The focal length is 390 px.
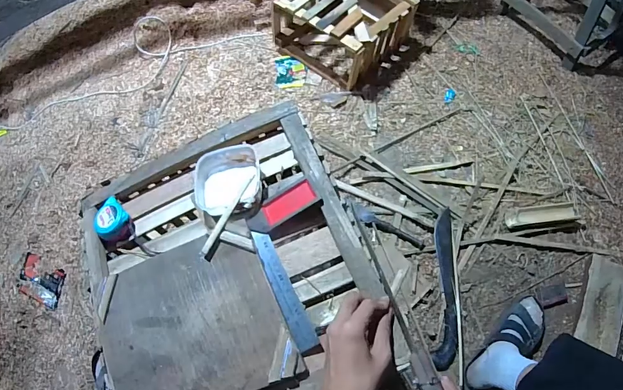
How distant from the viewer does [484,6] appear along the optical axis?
1.295m

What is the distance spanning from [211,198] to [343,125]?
577 millimetres

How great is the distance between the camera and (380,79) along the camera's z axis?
1.114m

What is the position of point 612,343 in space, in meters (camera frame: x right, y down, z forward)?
(0.708, 0.340, 0.674)

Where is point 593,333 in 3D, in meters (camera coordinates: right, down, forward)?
(0.650, 0.310, 0.690)

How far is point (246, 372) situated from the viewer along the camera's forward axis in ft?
1.353

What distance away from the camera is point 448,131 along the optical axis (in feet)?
3.307

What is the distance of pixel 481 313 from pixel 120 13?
5.155 ft

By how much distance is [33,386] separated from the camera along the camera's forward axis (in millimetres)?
805

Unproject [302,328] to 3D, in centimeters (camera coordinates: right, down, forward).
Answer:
(-1.4, 16.1, 45.7)

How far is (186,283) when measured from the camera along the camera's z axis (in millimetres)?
469

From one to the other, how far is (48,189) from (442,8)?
1463mm

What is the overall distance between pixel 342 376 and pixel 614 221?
3.159ft

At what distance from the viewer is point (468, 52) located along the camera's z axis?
1.160m

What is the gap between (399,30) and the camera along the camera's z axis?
1076mm

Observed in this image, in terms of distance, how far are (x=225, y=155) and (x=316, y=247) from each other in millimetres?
194

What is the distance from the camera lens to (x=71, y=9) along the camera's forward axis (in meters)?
1.316
